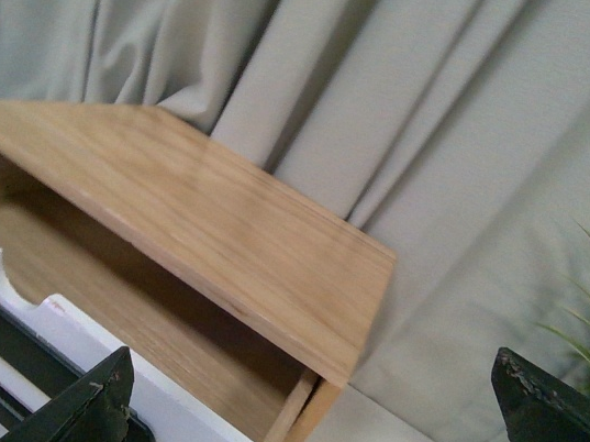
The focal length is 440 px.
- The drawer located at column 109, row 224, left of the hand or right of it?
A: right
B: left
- B
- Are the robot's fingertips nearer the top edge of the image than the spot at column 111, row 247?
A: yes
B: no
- B
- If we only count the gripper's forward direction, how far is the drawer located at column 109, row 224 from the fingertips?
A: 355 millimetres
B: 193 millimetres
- B
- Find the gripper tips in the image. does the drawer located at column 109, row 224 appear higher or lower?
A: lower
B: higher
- B
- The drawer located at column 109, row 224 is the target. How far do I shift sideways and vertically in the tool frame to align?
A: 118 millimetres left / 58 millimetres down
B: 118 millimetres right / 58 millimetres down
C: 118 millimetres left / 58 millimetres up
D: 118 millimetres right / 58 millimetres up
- A
